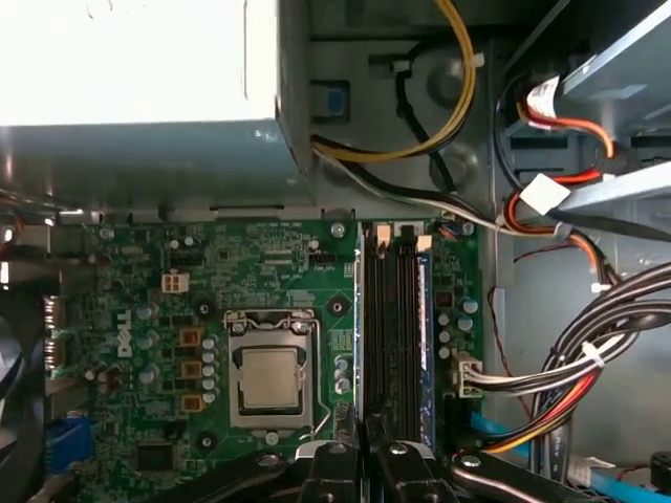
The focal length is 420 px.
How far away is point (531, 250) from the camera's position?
9.70 inches

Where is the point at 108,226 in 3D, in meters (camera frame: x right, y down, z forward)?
(-0.129, -0.017, 0.236)

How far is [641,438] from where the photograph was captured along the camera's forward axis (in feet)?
0.83

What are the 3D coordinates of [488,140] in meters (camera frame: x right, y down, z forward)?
(0.091, -0.069, 0.244)

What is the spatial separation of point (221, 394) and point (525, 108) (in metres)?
0.21

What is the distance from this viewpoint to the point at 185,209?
241 millimetres

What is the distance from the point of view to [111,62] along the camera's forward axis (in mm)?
94

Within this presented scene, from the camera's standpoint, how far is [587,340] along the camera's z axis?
7.19 inches

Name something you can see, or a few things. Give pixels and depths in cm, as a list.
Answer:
- motherboard (210, 271): 23.5 cm
- socket (269, 377): 22.8 cm

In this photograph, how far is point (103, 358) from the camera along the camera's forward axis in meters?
0.23

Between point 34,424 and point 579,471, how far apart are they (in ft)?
0.82

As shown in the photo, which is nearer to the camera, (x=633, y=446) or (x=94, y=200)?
(x=94, y=200)

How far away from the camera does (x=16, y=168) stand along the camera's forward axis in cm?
13.7

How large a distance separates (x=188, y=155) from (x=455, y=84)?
0.18 m

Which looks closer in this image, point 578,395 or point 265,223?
point 578,395

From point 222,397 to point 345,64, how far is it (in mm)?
207

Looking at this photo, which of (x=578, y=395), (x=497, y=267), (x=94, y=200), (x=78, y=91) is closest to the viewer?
(x=78, y=91)

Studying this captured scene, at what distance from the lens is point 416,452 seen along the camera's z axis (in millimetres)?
106
